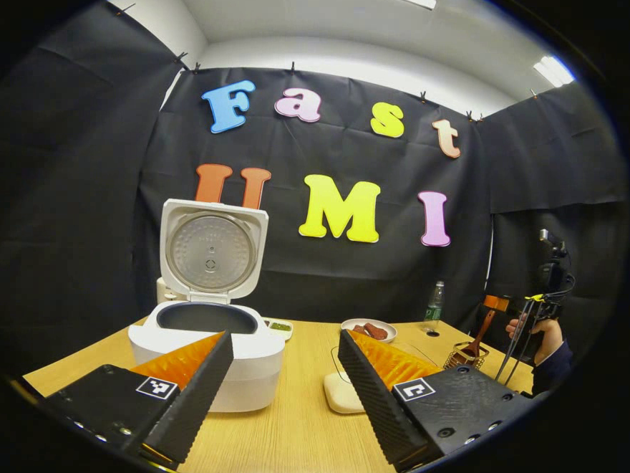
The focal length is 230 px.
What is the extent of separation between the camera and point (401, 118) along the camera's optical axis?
0.943 m

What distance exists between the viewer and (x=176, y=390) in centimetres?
5.9

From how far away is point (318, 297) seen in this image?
89.6 cm

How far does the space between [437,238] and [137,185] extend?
4.403ft

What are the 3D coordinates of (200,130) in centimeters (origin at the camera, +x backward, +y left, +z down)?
(-82.7, 50.0, -54.3)

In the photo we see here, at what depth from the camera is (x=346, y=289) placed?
91.1 centimetres

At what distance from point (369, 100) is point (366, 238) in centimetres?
76.7

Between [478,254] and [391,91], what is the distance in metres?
1.043

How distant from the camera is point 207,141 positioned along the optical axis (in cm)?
83.5

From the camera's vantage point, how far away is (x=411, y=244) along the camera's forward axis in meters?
0.934

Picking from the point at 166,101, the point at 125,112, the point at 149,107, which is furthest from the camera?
the point at 166,101

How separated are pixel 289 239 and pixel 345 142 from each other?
1.756 ft

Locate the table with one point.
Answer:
[297, 431]

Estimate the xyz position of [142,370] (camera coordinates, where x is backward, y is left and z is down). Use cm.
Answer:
(-6.7, 8.1, 7.5)

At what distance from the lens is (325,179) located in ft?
2.989

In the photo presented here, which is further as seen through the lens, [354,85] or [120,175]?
[354,85]

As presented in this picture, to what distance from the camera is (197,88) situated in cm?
80.9

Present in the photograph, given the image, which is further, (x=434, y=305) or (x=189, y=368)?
(x=434, y=305)
